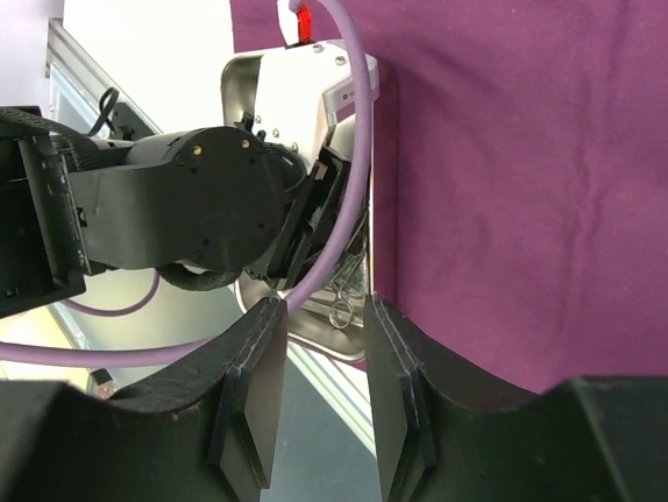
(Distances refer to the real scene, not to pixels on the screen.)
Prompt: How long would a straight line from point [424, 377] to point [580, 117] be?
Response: approximately 24.0 centimeters

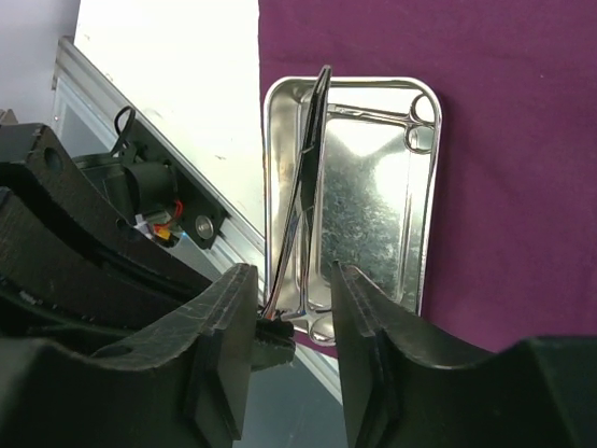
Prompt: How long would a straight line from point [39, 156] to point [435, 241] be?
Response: approximately 31.0 centimeters

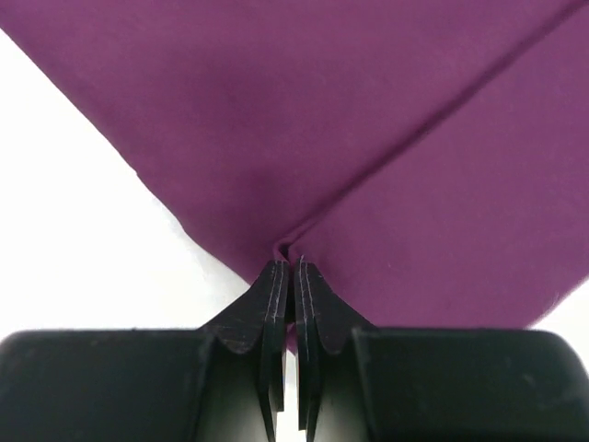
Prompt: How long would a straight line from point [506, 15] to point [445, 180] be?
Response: approximately 8.0 centimeters

